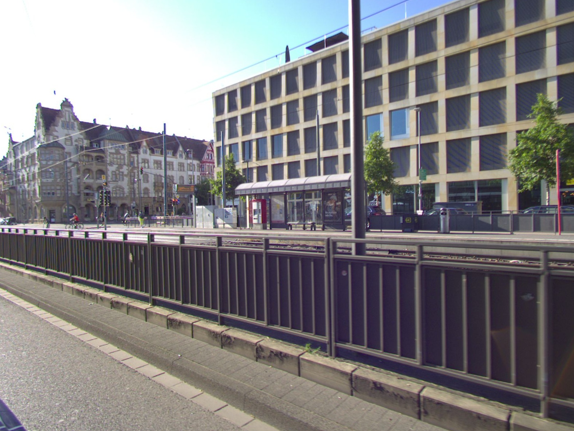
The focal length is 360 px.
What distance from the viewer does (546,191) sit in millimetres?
29431

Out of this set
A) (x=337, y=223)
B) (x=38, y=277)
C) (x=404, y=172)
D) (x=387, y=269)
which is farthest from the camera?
(x=404, y=172)

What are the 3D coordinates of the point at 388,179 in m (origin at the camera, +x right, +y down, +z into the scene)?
(8.41, -2.86, 30.53)

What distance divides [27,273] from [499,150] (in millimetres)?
34086

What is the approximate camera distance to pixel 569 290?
185 inches

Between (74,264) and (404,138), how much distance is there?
34892 mm

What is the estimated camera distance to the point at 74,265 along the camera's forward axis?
6477mm

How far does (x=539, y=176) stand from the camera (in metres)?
24.2

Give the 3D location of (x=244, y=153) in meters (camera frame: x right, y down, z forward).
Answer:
(-6.05, -8.52, 51.19)

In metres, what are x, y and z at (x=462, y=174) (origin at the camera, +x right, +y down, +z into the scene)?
(15.57, -3.52, 32.92)

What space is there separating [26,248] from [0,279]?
0.83 metres

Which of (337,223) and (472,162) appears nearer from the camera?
(337,223)

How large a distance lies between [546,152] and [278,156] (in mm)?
29407

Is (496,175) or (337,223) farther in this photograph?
(496,175)

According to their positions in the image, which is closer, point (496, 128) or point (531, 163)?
point (531, 163)

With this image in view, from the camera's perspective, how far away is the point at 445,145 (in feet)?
111

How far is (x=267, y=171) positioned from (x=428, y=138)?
2067 centimetres

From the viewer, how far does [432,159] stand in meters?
35.0

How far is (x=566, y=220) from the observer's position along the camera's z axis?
555 inches

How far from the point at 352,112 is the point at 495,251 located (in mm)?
10766

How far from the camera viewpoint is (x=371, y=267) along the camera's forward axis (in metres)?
6.62

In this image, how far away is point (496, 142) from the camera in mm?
31517

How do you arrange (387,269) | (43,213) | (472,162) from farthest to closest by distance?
1. (43,213)
2. (472,162)
3. (387,269)
